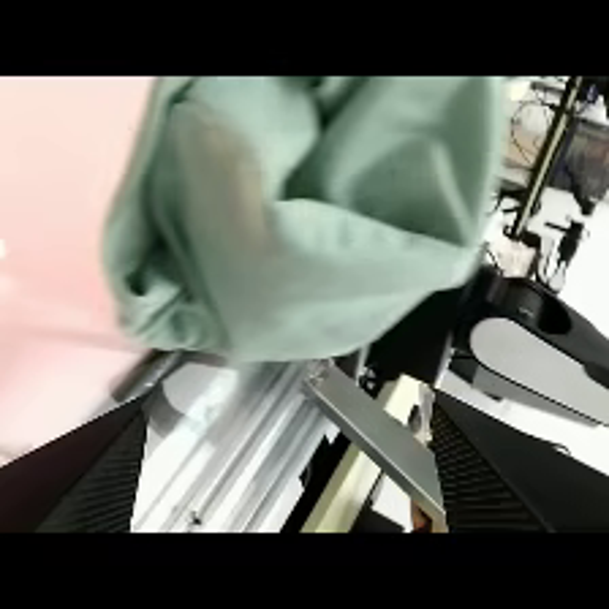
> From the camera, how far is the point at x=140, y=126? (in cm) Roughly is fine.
22 centimetres
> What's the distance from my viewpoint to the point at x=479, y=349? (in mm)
578 millimetres
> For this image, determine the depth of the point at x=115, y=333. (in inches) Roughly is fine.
10 inches
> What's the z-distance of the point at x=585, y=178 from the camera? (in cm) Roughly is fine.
289 centimetres
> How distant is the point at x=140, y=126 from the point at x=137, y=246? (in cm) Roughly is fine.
5 centimetres
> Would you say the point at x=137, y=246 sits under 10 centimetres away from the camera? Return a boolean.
false
